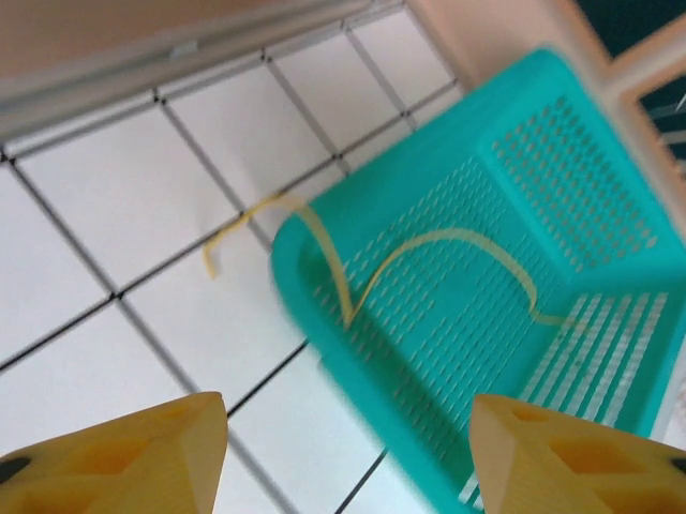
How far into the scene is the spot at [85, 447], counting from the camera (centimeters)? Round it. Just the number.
7

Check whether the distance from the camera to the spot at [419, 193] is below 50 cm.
yes

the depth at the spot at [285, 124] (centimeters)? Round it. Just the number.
35

